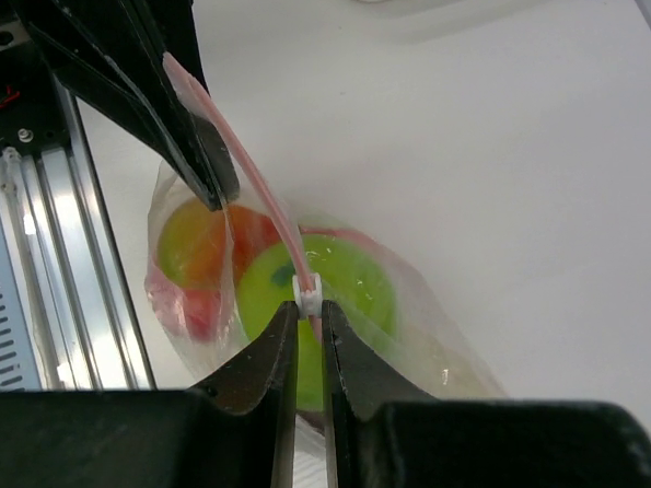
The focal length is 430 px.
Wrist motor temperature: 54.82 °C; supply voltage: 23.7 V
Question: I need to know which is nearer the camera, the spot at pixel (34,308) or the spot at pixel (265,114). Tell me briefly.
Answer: The spot at pixel (34,308).

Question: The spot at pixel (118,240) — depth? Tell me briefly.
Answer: Estimated at 413 mm.

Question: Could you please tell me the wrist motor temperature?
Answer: 54.82 °C

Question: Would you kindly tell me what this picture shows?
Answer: A black two-fingered gripper is at the white slider of a clear zip bag with a pink seal, which holds colourful round items that look like fruit.

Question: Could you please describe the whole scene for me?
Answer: A clear plastic bag with a pink zip strip and a white slider lies on a white surface, with green, red and orange rounded items inside. The dark fingers of a gripper reach in from the bottom to the slider, while another black gripper-like part is at the bag's upper end. Silver metal rails run along the left side.

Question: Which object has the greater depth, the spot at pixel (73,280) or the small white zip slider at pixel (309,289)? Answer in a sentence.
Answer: The spot at pixel (73,280) is deeper.

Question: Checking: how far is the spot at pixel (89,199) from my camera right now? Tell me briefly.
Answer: Around 418 mm.

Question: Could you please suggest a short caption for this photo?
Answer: Robot gripper at a zip bag's slider

